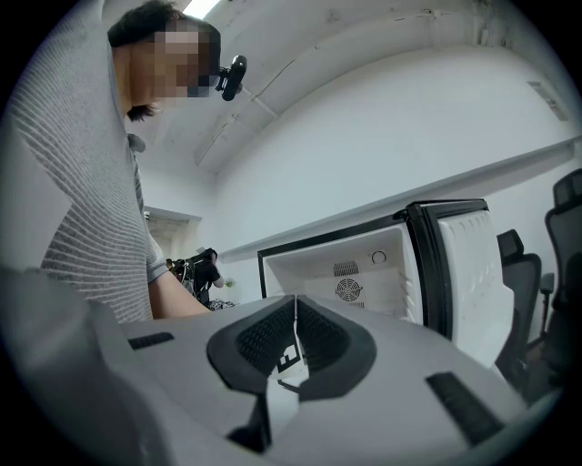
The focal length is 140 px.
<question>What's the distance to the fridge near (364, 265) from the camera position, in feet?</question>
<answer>1.4 ft</answer>
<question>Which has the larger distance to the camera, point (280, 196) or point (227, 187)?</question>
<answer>Point (227, 187)</answer>
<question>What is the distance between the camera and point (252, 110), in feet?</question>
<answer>4.6 ft</answer>
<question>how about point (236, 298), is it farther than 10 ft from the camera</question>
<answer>No</answer>
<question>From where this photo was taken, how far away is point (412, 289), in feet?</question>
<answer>0.7 ft</answer>
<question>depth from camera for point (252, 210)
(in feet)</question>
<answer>5.0 ft</answer>
